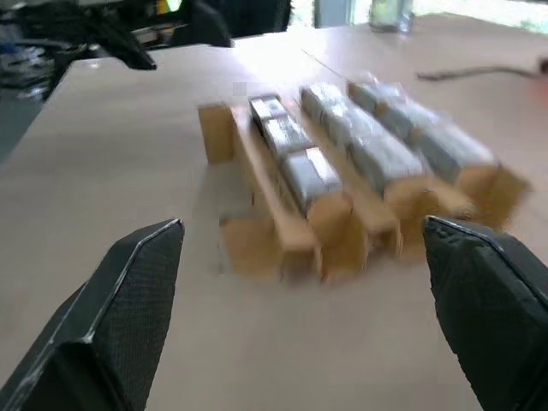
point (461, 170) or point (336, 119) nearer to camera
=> Point (461, 170)
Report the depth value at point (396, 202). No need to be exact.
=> 19cm
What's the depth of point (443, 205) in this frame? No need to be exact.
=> 18cm
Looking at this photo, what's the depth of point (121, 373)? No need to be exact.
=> 6cm
